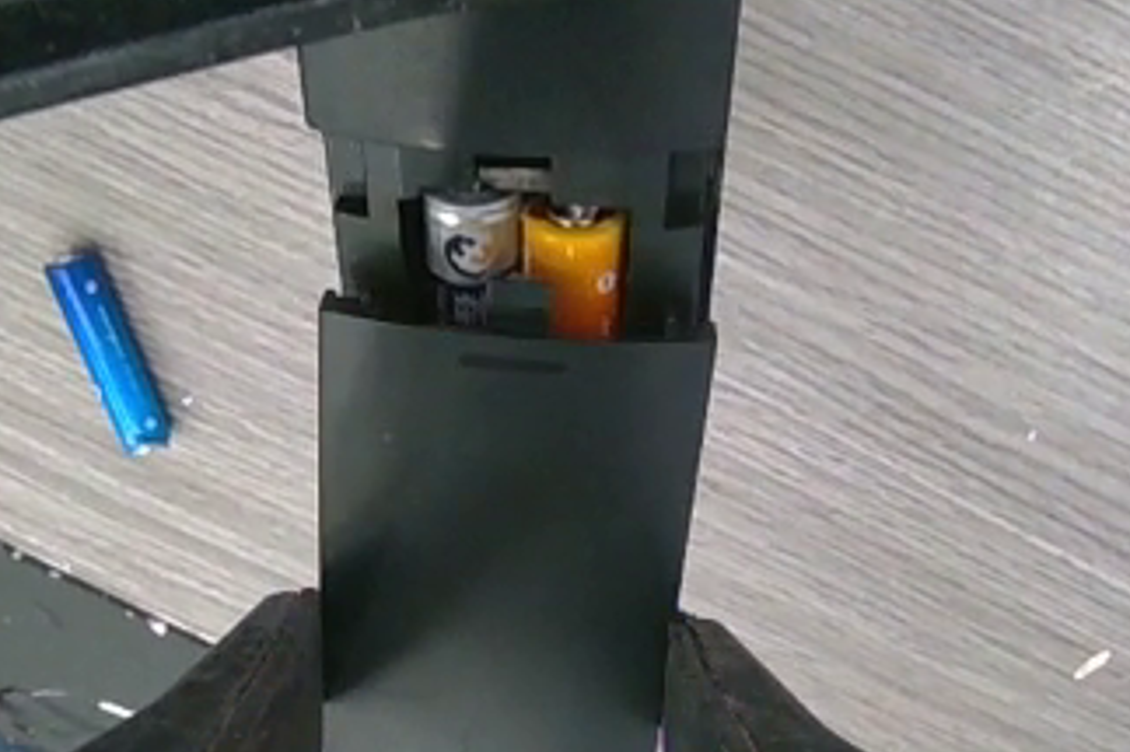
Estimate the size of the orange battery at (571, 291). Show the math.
Actual span ≈ 1.3 cm
Edge pixels: (569, 338), (577, 209)
Span in pixels = √((577 - 569)² + (338 - 209)²) = 129 px
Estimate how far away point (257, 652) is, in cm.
12.3
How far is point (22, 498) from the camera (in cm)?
30.8
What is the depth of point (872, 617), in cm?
28.0
